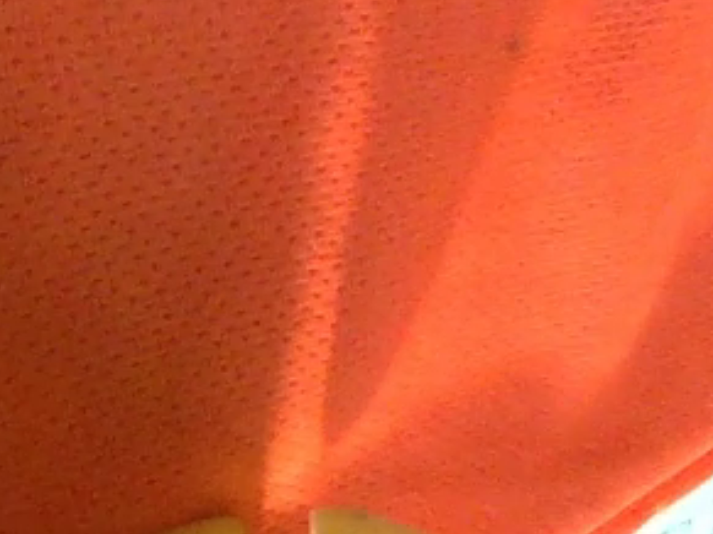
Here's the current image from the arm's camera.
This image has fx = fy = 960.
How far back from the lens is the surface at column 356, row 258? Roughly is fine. 9 cm
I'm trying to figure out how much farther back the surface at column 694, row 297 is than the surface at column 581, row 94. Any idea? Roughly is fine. 3 cm
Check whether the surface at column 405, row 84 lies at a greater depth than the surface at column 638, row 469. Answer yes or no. no
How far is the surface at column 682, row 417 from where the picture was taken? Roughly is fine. 14 cm
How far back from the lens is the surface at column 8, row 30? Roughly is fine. 7 cm
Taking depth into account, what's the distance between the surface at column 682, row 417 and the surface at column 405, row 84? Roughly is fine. 7 cm
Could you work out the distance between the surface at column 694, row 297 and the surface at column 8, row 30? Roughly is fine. 10 cm
